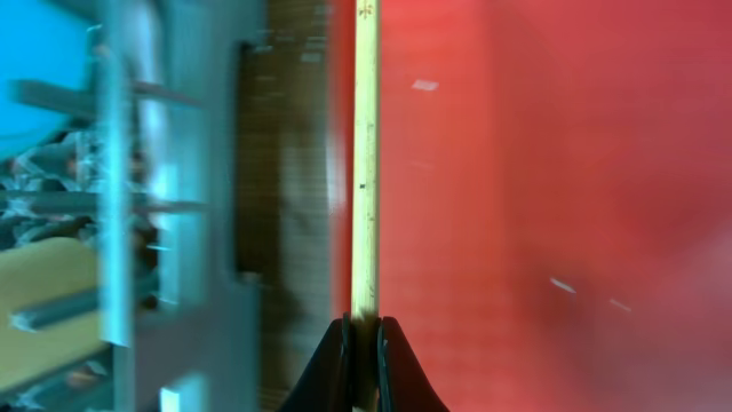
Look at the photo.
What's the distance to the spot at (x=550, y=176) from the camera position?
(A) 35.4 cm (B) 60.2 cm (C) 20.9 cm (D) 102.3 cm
C

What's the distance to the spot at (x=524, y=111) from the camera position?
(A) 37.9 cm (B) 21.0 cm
B

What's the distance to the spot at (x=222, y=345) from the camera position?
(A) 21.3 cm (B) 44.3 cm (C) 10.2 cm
A

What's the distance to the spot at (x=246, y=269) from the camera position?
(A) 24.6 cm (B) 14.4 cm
A

